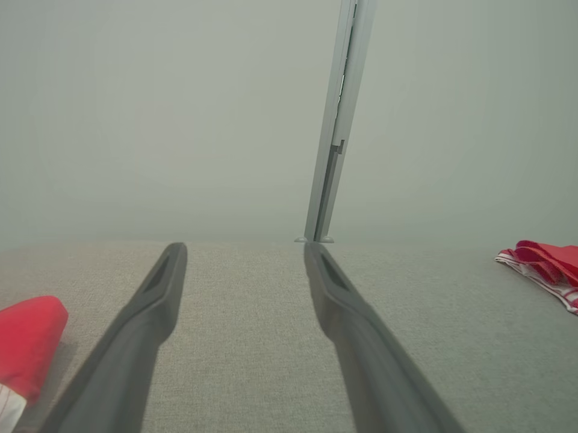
What's the camera's distance to the spot at pixel 412,64 in cm? Tell me briefly.

Somewhere near 69.2cm.

What's the camera's distance to the spot at pixel 24,40 in cm? Tell me briefly.

Somewhere near 49.9cm.

What's the camera's distance to the spot at pixel 456,62 in cm? Tell me briefly.

Somewhere near 70.3cm.

What's the camera's distance to the spot at pixel 486,410 in cm? Tell me briefly.

Somewhere near 24.0cm.

